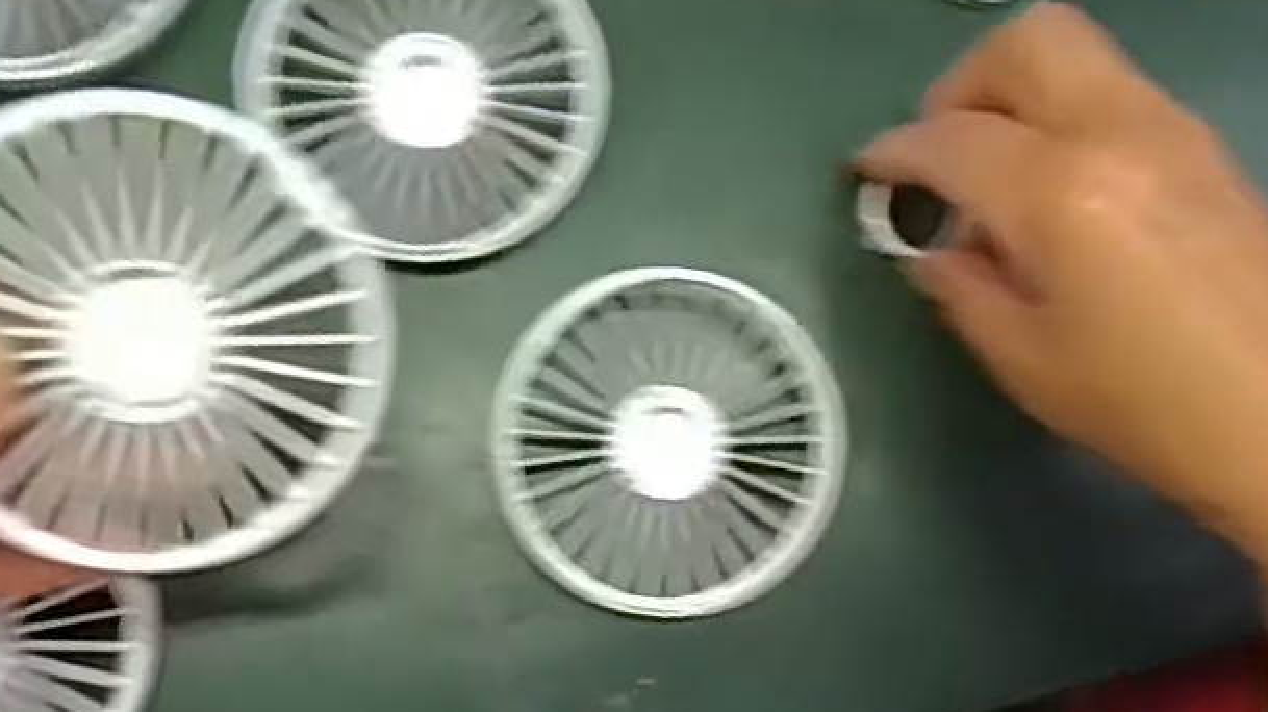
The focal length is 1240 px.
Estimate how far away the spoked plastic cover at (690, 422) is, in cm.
32.0
